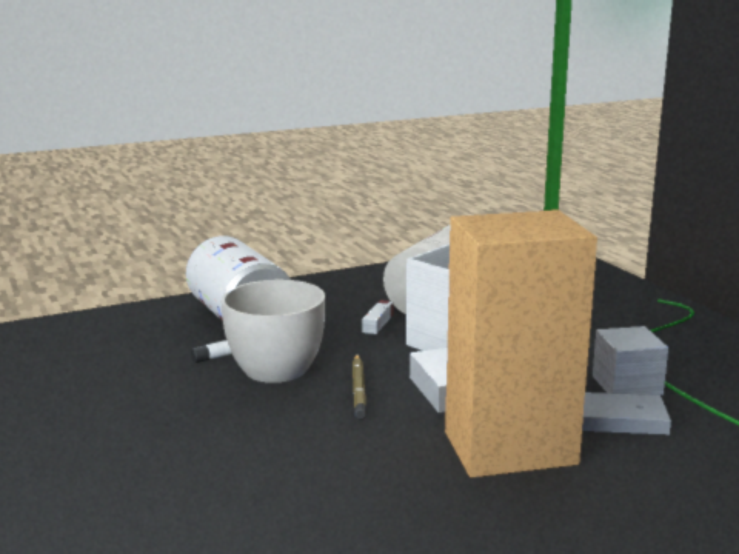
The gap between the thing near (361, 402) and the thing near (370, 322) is 60 millimeters.
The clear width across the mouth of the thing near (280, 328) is 83 millimeters.
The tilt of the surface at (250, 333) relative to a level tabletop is 87°.
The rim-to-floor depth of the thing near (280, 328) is 64 millimeters.
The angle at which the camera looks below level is 20°.
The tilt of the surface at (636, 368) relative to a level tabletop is 90°.
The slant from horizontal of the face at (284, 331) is 88°.
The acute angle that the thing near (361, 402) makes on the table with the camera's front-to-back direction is 2°.
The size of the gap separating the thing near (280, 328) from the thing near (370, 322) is 71 millimeters.
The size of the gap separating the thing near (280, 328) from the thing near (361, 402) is 33 millimeters.
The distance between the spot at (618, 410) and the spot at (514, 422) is 120 millimeters.
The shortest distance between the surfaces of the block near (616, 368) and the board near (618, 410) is 13 millimeters.
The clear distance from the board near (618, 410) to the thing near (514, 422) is 19 millimeters.
